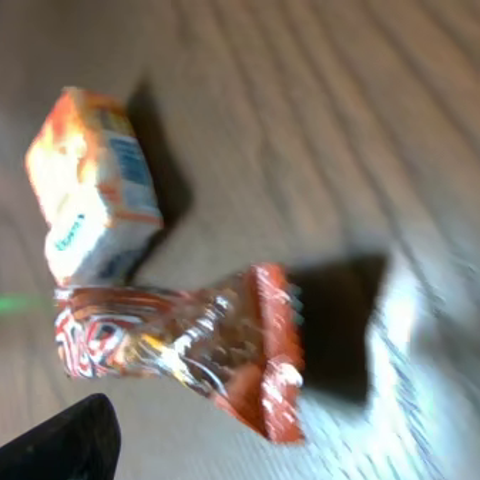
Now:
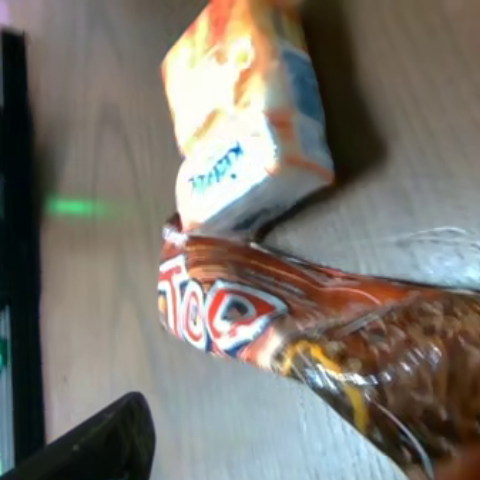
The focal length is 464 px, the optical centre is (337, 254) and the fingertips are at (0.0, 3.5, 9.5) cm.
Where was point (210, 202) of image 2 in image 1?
[73, 259]
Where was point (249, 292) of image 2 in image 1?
[116, 318]
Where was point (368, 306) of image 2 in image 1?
[185, 302]
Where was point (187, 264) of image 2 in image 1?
[72, 311]
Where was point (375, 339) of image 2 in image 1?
[181, 318]
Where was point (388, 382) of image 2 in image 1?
[189, 342]
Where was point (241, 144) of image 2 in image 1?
[84, 211]
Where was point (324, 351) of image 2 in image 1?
[152, 335]
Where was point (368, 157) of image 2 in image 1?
[184, 203]
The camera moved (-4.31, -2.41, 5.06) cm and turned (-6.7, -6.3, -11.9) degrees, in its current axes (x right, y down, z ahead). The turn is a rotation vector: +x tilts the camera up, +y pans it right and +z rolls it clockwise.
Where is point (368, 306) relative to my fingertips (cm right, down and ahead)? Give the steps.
Same point in image 1: (185, 302)
Lens distortion: small
With the camera's turn undone = (185, 302) rotated by (6.7, 6.3, 11.9) degrees = (239, 221)
Disparity in x = 239 - 368 = -129 px
Pixels from centre = 239 - 337 = -98 px
Depth = (focal length * move right - pixels from centre * move ahead) / disparity = (464 * (-4.31) - (-98) * 5.06) / (-129) = (-1999.84 - (-495.88)) / (-129) = -1503.96 / (-129) = 11.7 cm
Right of the camera = (x - centre x) * depth / focal length = (368 - 337) * 11.7 / 464 = 0.8 cm
Down from the camera = (y - centre y) * depth / focal length = (306 - 254) * 11.7 / 464 = 1.3 cm
From the fingertips = (right, down, depth) - fingertips = (0.8, 1.3, 11.7) - (0.0, 3.5, 9.5) = (0.8, -2.2, 2.2) cm
Between the fingers? no
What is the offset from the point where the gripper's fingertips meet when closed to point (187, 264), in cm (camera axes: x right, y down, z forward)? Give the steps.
Same point in image 1: (72, 311)
Lens distortion: small
With the camera's turn undone = (72, 311) rotated by (6.7, 6.3, 11.9) degrees = (136, 208)
Disparity in y = 208 - 264 = -56 px
Pixels from centre = 208 - 254 = -46 px
Depth = (focal length * move down - pixels from centre * move ahead) / disparity = (464 * (-2.41) - (-46) * 5.06) / (-56) = (-1118.24 - (-232.76)) / (-56) = -885.48 / (-56) = 15.8 cm
Right of the camera = (x - centre x) * depth / focal length = (187 - 337) * 15.8 / 464 = -5.1 cm
Down from the camera = (y - centre y) * depth / focal length = (264 - 254) * 15.8 / 464 = 0.3 cm
From the fingertips = (right, down, depth) - fingertips = (-5.1, 0.3, 15.8) - (0.0, 3.5, 9.5) = (-5.1, -3.2, 6.3) cm
Between the fingers? no
